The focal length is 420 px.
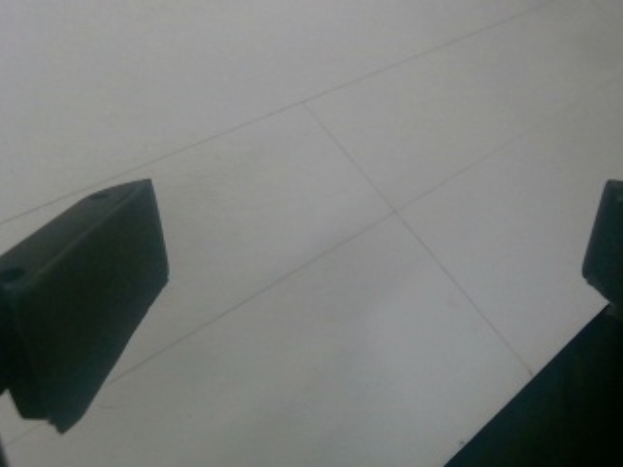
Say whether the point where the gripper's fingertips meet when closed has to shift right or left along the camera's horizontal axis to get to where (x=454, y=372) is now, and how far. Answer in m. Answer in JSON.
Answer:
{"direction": "right", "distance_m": 0.053}

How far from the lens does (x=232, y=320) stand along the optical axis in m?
0.195

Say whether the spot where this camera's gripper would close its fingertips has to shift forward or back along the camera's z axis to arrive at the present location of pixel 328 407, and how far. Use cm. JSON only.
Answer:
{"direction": "forward", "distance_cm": 7.4}

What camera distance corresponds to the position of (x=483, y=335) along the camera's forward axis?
0.202m

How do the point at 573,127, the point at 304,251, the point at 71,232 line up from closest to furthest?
the point at 71,232
the point at 304,251
the point at 573,127

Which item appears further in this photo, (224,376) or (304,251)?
(304,251)

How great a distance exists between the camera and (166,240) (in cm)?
21.1

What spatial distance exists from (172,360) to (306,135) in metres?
0.142

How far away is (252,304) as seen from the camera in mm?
200

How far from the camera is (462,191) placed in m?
0.243

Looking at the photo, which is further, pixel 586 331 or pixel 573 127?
pixel 573 127

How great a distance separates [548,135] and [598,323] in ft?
0.430

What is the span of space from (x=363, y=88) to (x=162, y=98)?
4.85 inches

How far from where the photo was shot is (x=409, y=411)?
0.182 metres

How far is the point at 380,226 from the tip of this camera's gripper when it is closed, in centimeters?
12.2

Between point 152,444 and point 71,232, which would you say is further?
point 152,444

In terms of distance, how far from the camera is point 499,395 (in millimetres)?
189

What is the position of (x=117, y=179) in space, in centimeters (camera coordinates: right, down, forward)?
(-9.8, -2.7, 22.4)

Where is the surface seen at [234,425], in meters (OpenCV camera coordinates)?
(-0.031, 0.078, 0.174)

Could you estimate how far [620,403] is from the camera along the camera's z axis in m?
0.192

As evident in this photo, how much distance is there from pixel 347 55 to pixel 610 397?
0.837 ft

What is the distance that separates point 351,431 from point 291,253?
0.086m

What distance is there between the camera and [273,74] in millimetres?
273

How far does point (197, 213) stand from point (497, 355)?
16.5 centimetres

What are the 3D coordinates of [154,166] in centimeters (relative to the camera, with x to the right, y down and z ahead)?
(-8.2, -3.5, 23.0)

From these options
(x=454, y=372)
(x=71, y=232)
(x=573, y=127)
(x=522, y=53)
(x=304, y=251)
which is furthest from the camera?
(x=522, y=53)

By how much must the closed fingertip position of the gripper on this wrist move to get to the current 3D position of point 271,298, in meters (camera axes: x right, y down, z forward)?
(-0.033, 0.035, 0.095)
